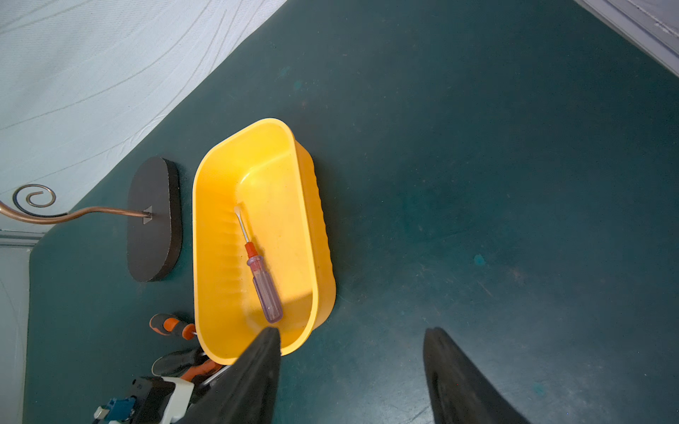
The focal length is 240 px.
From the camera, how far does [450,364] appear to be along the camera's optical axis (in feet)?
0.246

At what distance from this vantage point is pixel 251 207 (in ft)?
1.174

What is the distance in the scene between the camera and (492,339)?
0.220 m

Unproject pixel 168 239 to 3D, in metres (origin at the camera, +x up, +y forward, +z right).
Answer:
(-0.048, 0.394, -0.286)

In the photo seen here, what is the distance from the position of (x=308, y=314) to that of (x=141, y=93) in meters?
0.505

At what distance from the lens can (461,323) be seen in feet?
0.761

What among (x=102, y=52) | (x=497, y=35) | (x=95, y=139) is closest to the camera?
(x=497, y=35)

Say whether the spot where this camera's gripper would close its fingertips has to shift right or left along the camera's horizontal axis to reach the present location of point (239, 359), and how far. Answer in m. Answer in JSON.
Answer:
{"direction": "left", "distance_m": 0.035}

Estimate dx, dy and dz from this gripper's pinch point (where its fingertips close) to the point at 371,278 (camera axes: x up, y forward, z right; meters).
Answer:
(-0.024, 0.178, 0.034)

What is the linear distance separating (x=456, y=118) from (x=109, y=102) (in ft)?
1.983

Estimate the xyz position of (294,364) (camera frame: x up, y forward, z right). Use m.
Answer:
(-0.175, 0.286, -0.056)

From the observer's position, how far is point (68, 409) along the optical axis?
0.422 metres

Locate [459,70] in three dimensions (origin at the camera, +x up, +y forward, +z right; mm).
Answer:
(155, 286, 143)

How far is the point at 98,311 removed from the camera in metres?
0.453

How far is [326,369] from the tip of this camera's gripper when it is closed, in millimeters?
213

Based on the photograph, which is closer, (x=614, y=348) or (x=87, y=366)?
(x=614, y=348)

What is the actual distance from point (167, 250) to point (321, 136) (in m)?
0.307

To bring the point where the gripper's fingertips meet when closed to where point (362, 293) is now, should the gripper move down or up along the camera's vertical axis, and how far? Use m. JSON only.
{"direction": "down", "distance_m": 0.041}

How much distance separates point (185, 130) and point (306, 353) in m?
0.447

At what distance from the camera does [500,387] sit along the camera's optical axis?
8.31 inches

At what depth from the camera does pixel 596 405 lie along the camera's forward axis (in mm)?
187

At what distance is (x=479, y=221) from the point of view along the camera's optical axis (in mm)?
245

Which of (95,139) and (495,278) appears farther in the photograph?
(95,139)

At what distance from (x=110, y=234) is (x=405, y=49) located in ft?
2.113

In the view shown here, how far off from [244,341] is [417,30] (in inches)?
17.14

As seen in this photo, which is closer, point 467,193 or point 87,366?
point 467,193

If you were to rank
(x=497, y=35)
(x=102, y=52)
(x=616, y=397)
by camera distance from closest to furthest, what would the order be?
(x=616, y=397)
(x=497, y=35)
(x=102, y=52)
